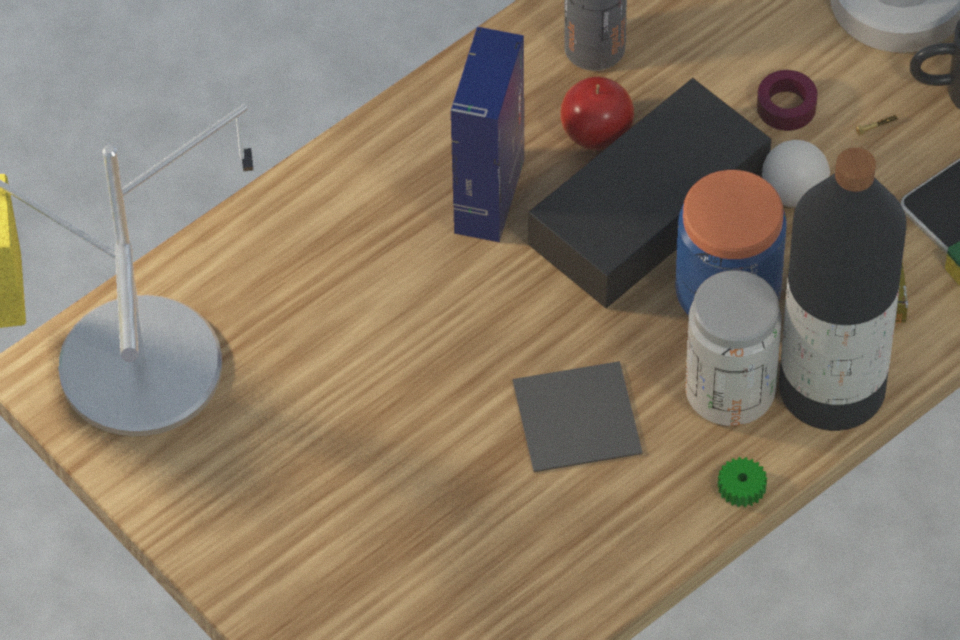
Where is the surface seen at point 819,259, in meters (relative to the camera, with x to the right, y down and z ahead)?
(0.261, -0.047, 3.243)

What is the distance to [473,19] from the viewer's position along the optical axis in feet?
15.14

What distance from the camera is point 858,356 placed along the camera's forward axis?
3.34 metres

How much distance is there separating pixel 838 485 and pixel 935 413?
0.14 m

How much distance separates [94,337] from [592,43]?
0.50 m

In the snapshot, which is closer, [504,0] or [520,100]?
[520,100]

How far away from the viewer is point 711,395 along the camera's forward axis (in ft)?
11.16

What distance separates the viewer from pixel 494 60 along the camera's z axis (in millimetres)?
3427

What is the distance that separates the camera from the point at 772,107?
3.59 meters

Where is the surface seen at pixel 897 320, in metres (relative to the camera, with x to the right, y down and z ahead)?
(0.345, 0.000, 3.486)

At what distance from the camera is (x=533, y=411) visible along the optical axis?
3.44 metres

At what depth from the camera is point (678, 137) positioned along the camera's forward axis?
3538 mm

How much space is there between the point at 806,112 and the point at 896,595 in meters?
0.78

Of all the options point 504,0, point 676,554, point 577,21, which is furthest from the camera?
point 504,0

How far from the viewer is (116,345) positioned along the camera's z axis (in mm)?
3470

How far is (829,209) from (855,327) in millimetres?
126
